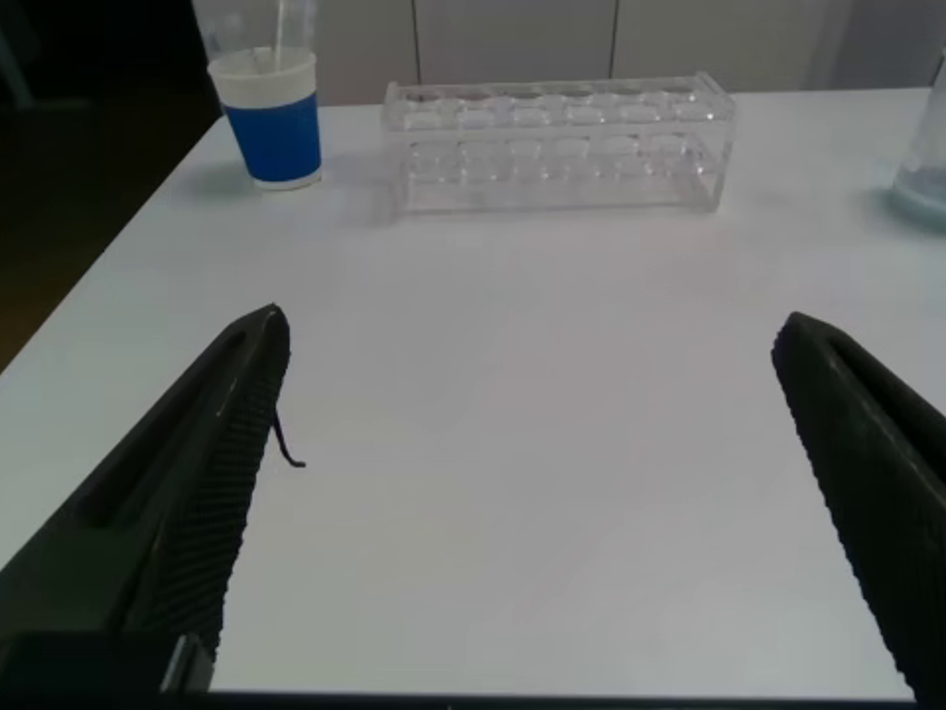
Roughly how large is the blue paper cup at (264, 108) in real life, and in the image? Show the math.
Actual size ~ 10.0 cm
Edges: (261, 47), (270, 187)
Size in the image = sqrt((270 - 261)**2 + (187 - 47)**2) = 140 px
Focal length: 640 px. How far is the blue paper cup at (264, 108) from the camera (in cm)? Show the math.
Distance = focal length * actual size / size in the image = 640 * 10.0 / 140 = 45.7 cm
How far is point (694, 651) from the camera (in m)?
0.22
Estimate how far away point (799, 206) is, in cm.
46.1
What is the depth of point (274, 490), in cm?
28.1
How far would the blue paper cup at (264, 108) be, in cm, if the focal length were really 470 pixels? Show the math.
Distance = focal length * actual size / size in the image = 470 * 10.0 / 140 = 33.6 cm
